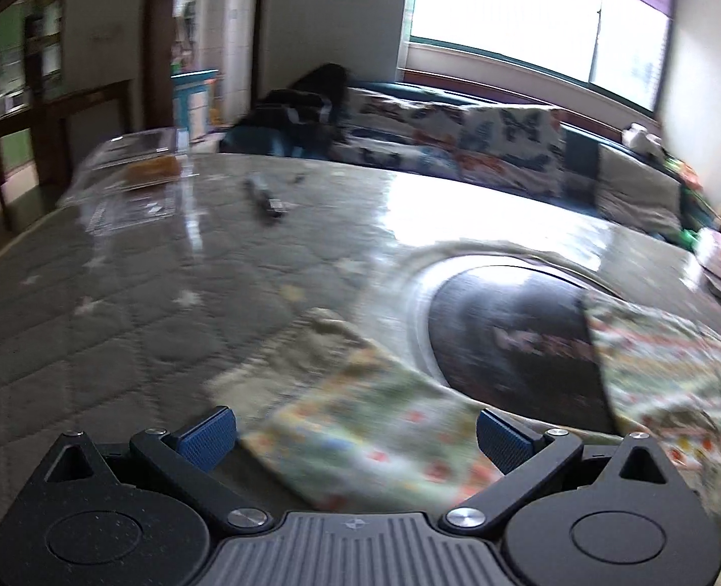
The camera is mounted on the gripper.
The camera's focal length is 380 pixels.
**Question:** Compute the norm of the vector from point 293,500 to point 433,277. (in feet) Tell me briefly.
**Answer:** About 0.7 feet.

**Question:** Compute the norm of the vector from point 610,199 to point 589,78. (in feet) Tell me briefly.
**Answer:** About 4.2 feet.

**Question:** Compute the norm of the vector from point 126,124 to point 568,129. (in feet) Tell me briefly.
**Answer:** About 9.0 feet.

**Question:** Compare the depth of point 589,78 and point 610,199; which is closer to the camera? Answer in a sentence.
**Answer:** The nearer one is point 610,199.

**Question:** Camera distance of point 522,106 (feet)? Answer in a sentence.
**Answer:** I'd estimate 5.3 feet.

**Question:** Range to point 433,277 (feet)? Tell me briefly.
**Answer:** Looks like 1.0 feet.

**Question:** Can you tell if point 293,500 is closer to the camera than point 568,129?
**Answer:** Yes

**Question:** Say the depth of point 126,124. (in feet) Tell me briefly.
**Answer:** Roughly 6.6 feet from the viewpoint.

